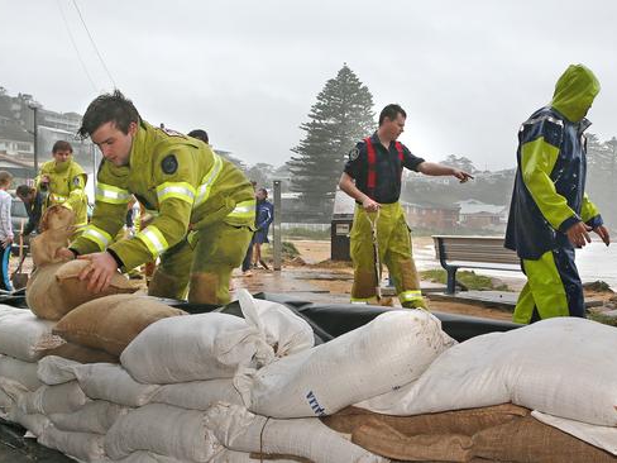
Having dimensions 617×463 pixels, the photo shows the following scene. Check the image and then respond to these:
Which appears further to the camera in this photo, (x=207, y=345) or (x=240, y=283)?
(x=240, y=283)

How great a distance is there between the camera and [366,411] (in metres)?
1.98

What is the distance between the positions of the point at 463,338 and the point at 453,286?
6.92 metres

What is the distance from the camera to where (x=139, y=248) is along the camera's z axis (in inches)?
123

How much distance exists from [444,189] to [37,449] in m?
67.9

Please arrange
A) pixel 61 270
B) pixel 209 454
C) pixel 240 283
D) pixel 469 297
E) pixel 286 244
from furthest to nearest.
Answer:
1. pixel 286 244
2. pixel 240 283
3. pixel 469 297
4. pixel 61 270
5. pixel 209 454

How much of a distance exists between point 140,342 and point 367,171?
3.50 metres

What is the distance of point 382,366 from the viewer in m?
1.90

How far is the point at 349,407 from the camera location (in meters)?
2.01

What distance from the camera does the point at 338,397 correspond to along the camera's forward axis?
6.44ft

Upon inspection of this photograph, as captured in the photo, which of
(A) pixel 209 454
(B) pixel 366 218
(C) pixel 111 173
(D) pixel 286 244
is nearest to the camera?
(A) pixel 209 454

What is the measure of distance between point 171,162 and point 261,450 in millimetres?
1620

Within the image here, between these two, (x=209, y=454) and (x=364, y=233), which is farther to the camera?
(x=364, y=233)

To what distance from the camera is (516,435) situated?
168 centimetres

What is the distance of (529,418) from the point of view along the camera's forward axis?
170 cm

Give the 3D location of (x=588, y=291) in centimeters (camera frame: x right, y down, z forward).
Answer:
(409, 88, 1100)

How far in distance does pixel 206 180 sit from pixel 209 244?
0.36 meters

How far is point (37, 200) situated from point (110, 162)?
5832mm

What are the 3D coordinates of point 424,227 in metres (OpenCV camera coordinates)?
(10.56, -0.40, 68.16)

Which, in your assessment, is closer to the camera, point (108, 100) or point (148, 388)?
point (148, 388)

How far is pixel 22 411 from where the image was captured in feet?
10.5

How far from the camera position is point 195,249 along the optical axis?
157 inches

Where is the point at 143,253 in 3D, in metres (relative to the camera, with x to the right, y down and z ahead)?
(-0.71, 0.09, 3.14)
